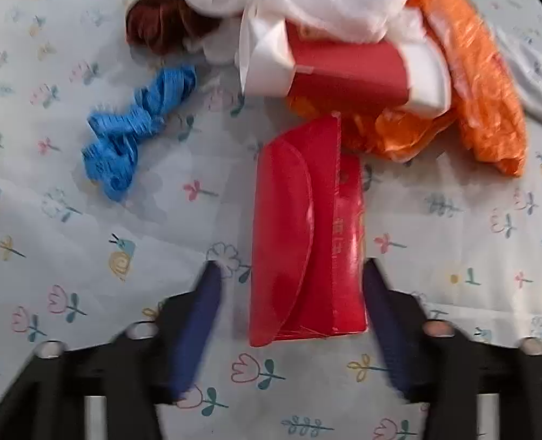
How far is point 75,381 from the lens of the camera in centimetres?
7.0

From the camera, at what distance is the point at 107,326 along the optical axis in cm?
14.0

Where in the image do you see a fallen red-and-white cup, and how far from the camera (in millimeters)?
(343, 68), 121 millimeters

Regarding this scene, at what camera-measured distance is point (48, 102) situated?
0.534 ft

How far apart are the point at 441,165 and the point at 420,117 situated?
0.126 feet

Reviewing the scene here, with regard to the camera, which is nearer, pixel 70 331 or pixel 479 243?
pixel 70 331

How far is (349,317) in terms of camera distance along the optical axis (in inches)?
4.68

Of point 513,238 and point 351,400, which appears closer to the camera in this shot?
point 351,400

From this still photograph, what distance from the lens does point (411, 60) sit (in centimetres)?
12.1

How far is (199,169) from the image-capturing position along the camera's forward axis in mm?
161

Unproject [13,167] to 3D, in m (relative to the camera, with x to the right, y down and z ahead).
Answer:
(-0.154, -0.025, 0.152)

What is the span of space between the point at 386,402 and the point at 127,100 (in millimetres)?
211

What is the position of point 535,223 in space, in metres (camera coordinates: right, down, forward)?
(0.170, 0.008, 0.166)

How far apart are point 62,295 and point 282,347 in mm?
111

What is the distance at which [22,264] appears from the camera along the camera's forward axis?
0.14 m

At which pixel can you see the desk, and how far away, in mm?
(19, 206), 148 mm

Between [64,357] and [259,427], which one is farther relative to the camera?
[259,427]

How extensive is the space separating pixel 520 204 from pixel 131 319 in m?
0.23

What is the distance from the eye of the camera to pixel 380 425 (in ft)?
0.45
